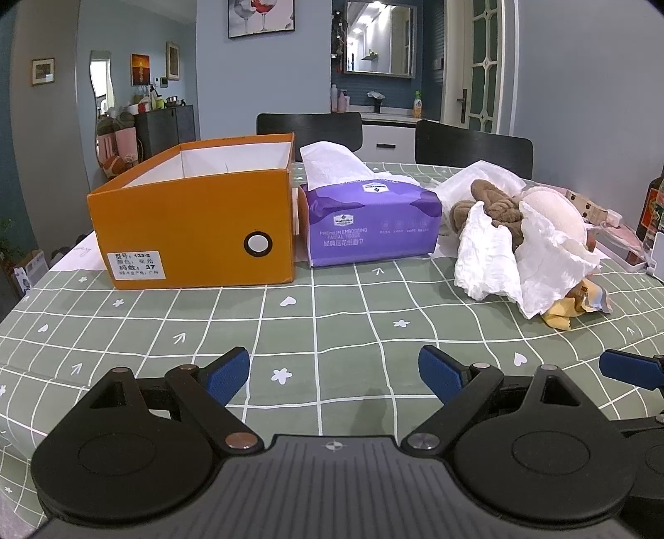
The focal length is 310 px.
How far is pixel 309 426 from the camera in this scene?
0.17 meters

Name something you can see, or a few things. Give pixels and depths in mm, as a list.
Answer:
- open orange shoebox (195, 232): 260 mm
- brown plush (496, 205): 314 mm
- purple tissue pack (369, 222): 304 mm
- green checked tablecloth (324, 315): 264 mm

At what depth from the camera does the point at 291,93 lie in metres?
1.74

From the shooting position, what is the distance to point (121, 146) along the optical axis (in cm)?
217.8

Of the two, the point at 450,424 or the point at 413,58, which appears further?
the point at 413,58

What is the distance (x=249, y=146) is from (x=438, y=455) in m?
0.42

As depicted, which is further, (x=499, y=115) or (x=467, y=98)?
(x=467, y=98)

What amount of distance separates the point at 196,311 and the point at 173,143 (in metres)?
3.43

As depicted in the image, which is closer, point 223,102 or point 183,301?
point 183,301

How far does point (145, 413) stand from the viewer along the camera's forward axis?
6.2cm

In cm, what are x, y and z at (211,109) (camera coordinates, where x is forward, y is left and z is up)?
(175.5, 82.8, 112.6)

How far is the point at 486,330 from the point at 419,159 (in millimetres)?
778

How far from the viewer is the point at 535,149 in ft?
3.32

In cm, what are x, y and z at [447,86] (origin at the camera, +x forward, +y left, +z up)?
(171.8, -76.5, 128.8)

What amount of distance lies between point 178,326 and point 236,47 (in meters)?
2.06

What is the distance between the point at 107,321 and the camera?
0.794 feet

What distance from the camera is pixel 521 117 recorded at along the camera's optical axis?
3.461 ft

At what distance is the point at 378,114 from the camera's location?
2.19 m
